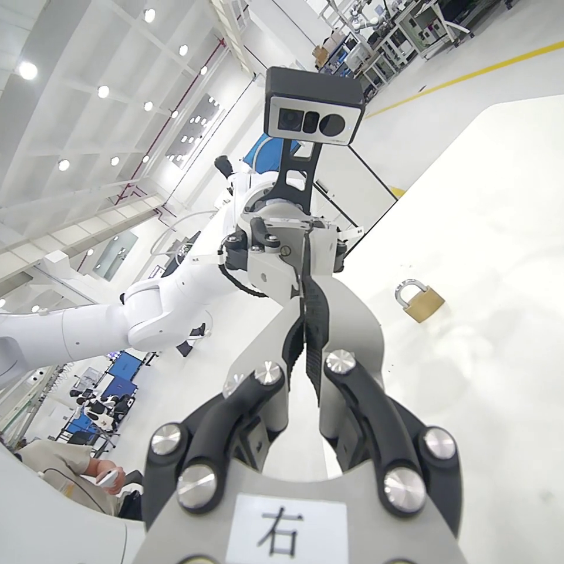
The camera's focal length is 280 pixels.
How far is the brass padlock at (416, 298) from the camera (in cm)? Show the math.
Real size ~ 4.3 cm
Edges: (404, 311), (428, 286)
Size in the image = sqrt((428 - 404)**2 + (311 - 286)**2) = 35 px
Depth = focal length * real size / size in the image = 280 * 4.3 / 35 = 34.4 cm
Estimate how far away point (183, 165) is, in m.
5.93
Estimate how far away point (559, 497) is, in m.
0.17
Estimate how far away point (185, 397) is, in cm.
344.1
